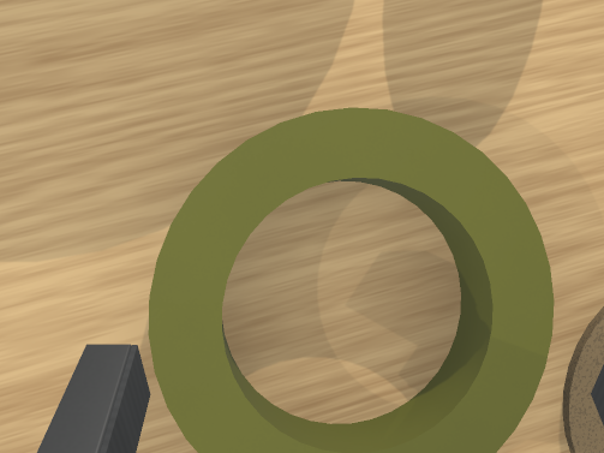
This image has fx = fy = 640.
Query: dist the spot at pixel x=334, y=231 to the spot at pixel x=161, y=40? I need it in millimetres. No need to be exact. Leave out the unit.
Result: 76
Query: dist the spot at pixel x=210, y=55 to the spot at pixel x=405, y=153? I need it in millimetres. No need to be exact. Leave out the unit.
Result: 65
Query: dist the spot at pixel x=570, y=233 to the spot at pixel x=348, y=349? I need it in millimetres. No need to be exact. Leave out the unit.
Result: 83
